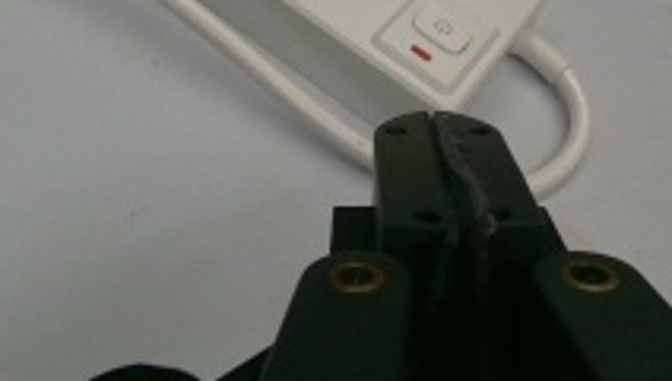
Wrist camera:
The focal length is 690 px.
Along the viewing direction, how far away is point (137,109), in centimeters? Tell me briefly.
Point (137,109) has a depth from the camera of 20.4 centimeters.
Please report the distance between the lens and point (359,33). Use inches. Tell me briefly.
From the viewpoint of this photo, point (359,33) is 8.0 inches away.
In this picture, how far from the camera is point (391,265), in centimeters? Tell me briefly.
The estimated depth of point (391,265) from the camera is 7.8 centimeters.
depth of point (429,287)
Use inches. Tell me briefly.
Relative to the camera, point (429,287) sits at a depth of 3.4 inches.
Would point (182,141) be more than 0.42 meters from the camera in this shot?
No.
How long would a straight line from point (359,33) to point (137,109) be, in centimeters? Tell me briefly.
As the crow flies, point (359,33) to point (137,109) is 6.9 centimeters.
